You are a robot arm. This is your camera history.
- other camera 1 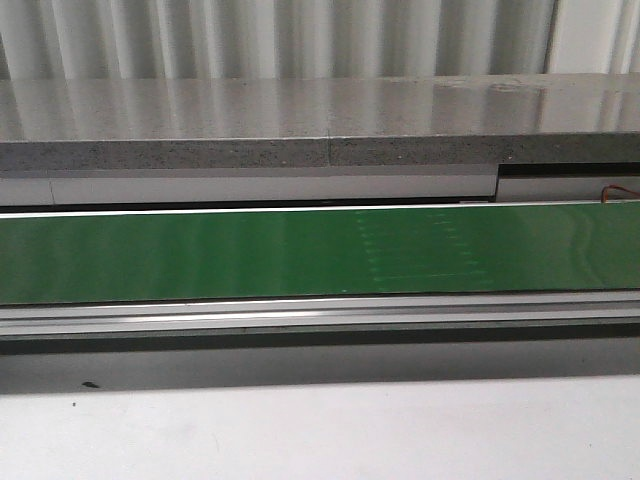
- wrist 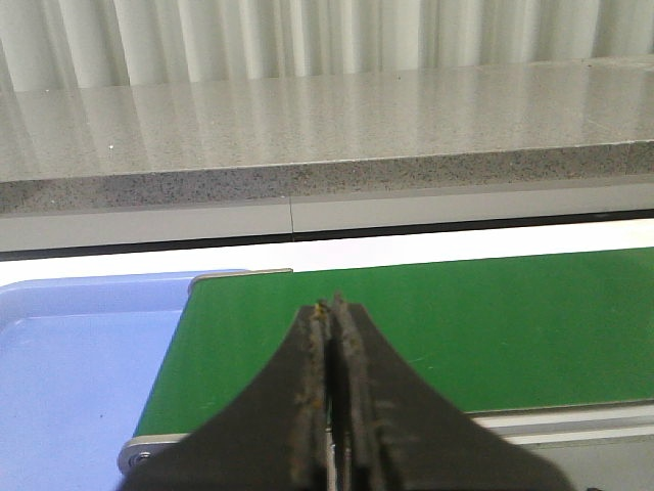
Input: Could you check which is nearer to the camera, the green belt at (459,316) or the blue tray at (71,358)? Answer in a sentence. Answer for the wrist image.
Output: It looks like the green belt is nearer.
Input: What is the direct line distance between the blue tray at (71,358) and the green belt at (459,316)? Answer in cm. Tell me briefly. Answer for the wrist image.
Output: About 30.8cm apart.
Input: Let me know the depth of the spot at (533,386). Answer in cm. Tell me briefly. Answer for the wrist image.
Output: Somewhere near 26.4cm.
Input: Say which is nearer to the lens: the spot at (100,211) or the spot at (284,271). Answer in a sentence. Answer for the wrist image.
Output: The spot at (284,271) is closest.
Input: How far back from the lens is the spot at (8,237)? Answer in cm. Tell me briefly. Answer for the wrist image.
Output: 57.2cm from the camera.
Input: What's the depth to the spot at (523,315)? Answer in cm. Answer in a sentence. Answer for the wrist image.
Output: The depth is 32.0cm.
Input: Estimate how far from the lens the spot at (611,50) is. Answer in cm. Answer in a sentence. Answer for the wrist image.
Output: The spot at (611,50) sits about 106.8cm away.
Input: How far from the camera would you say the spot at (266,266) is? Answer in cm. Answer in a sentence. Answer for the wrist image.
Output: It's about 53.4cm away.
